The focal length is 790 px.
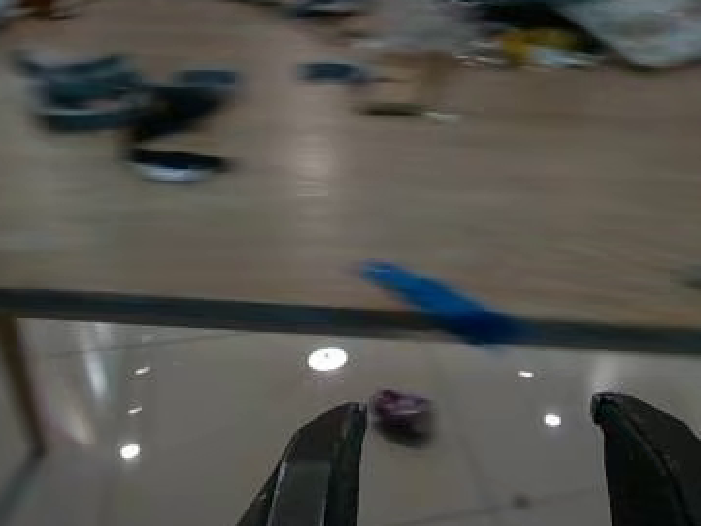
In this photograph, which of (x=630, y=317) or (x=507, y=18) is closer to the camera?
(x=630, y=317)

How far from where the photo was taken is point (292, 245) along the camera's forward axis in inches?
15.04

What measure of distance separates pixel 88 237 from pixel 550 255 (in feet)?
0.732

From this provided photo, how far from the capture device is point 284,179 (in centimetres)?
45.4

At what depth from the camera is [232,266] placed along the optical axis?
14.33 inches

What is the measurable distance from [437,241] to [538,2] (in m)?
0.407

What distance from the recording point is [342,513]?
85 millimetres

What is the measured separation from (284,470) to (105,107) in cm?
50.8

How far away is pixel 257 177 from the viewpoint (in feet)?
1.506

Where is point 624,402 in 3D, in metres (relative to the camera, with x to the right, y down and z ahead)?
(0.036, 0.019, 0.101)

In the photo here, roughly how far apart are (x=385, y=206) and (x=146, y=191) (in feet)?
0.439

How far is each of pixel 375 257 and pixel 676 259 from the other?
0.462ft

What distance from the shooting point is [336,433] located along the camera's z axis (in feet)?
0.317

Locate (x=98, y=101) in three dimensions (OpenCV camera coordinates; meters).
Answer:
(-0.173, -0.110, 0.569)

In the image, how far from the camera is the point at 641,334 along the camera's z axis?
307mm

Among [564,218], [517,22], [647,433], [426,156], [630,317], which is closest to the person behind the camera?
[647,433]

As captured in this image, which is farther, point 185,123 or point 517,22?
point 517,22

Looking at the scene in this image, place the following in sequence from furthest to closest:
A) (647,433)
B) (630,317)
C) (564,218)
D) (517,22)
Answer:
(517,22)
(564,218)
(630,317)
(647,433)

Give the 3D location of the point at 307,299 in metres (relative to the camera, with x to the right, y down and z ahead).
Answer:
(-0.018, 0.016, 0.334)

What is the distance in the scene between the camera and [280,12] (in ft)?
2.986

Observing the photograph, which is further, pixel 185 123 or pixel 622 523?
pixel 185 123

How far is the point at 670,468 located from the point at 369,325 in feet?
0.805

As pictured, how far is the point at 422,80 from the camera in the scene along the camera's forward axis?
62.8cm
